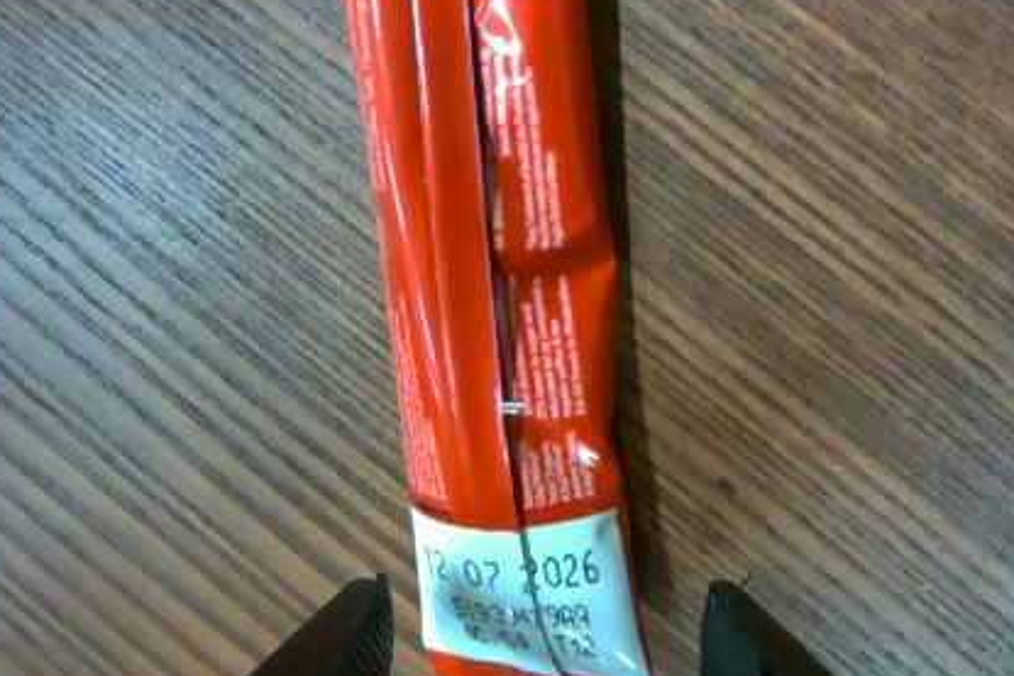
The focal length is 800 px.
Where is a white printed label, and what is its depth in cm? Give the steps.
Location: (528, 599)
Edges: (421, 599), (631, 599)
Size in pixels = 631 − 421 = 210 px
True size ≈ 2.8 cm
Depth = focal length × true size ÷ size in pixels = 800 × 2.8 ÷ 210 = 10.7 cm
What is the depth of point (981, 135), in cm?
8.1
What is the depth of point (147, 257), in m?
0.116
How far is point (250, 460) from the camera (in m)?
0.121
